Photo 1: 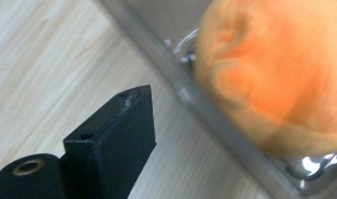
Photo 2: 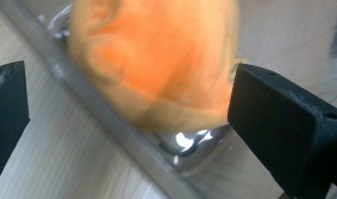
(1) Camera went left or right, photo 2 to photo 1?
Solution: left
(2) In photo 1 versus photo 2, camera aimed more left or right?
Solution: left
